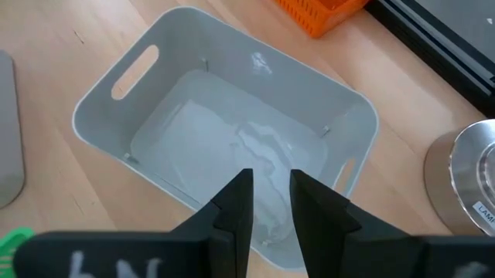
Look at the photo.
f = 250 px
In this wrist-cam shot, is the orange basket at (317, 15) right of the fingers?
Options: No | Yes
Yes
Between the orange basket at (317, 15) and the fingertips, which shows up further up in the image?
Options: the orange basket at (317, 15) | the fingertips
the orange basket at (317, 15)
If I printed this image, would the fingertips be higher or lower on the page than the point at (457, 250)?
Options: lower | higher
higher
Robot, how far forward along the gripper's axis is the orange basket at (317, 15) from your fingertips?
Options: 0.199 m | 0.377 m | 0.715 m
0.199 m
